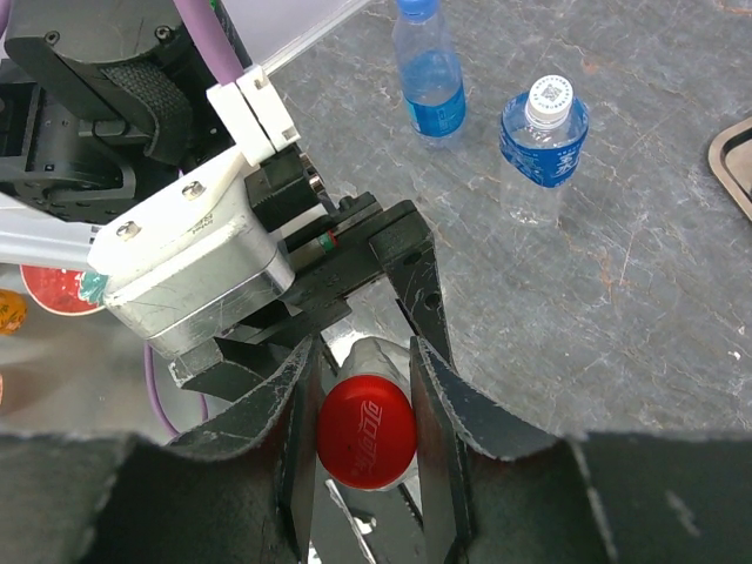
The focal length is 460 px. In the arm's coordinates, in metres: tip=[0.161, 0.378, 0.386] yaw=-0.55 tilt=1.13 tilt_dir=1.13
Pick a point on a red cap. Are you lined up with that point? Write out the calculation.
Red cap: pixel (367, 434)
Going straight down, the gripper lands at: (449, 383)
Offset right in the picture ≈ 0.005 m (measured in the arm's xy plane; from this camera angle, the point appears left of the landing spot)
Offset up in the picture ≈ -0.025 m
Picture right, in the arm's axes = (cos(yaw), sin(yaw)) = (cos(-0.55), sin(-0.55)) = (0.853, -0.523)
Picture up, in the arm's axes = (-sin(yaw), cos(yaw)) = (0.523, 0.853)
Move = offset right × picture right + offset up × picture up = 0.005 × (0.853, -0.523) + (-0.025) × (0.523, 0.853) = (-0.009, -0.024) m
Target = tip + move = (0.161, 0.378) + (-0.009, -0.024) = (0.152, 0.354) m
Distance to move = √((-0.009)² + (-0.024)²) = 0.026 m
Lined up (within 0.02 m)? 0.026 ≥ 0.02, so no
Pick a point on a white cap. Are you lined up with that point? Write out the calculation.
White cap: pixel (552, 94)
Going straight down, the gripper lands at: (449, 383)
Offset right in the picture ≈ 0.097 m
Offset up in the picture ≈ 0.191 m
Picture right, in the arm's axes = (cos(yaw), sin(yaw)) = (cos(-0.55), sin(-0.55)) = (0.853, -0.523)
Picture up, in the arm's axes = (-sin(yaw), cos(yaw)) = (0.523, 0.853)
Move = offset right × picture right + offset up × picture up = 0.097 × (0.853, -0.523) + 0.191 × (0.523, 0.853) = (0.183, 0.112) m
Target = tip + move = (0.161, 0.378) + (0.183, 0.112) = (0.344, 0.490) m
Distance to move = √(0.183² + 0.112²) = 0.215 m
Lined up (within 0.02 m)? 0.215 ≥ 0.02, so no
